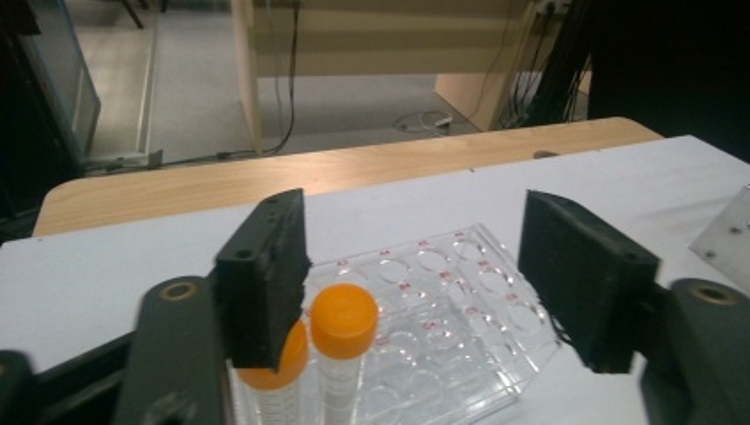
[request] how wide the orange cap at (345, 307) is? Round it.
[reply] About 0.02 meters across.
